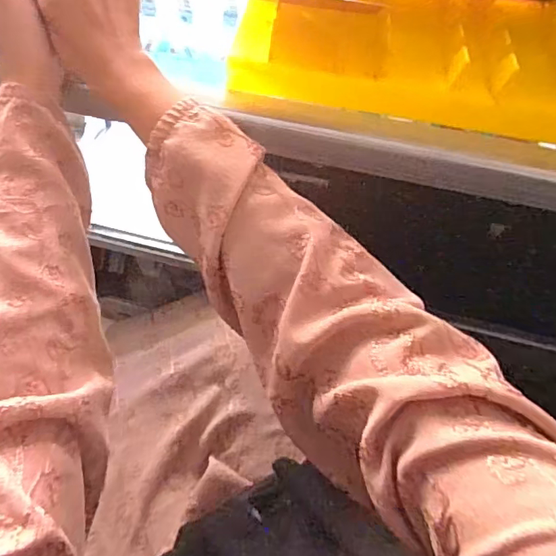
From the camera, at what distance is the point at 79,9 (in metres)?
0.303

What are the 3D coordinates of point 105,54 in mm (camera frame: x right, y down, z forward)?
(-124, -160, 317)

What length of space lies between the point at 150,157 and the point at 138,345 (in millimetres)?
441

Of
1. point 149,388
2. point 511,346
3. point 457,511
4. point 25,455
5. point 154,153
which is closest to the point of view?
point 457,511

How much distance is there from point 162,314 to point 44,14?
1.663 feet

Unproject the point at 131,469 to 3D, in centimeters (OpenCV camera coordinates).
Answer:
(-18.5, 22.4, 64.1)

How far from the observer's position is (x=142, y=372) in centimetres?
69.3

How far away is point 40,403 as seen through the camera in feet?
0.952

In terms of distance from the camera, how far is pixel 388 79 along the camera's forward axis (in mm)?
349

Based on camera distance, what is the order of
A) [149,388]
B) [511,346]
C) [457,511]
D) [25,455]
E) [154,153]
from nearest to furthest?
[457,511], [25,455], [154,153], [149,388], [511,346]

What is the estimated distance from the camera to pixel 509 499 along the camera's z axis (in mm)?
246

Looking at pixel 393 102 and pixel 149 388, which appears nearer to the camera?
pixel 393 102

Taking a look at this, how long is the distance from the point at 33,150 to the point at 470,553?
0.324 metres

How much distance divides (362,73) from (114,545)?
0.565 meters

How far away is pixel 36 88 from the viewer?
315mm

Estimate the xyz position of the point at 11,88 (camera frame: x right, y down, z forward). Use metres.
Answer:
(-0.189, -0.133, 0.307)

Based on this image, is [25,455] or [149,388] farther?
[149,388]

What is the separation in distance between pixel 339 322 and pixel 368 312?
0.018m

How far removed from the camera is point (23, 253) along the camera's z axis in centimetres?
30.3

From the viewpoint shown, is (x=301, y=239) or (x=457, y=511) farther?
(x=301, y=239)

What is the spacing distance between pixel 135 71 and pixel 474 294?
2.189 feet

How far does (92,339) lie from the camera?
345 mm

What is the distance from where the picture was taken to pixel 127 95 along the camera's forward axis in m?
0.328
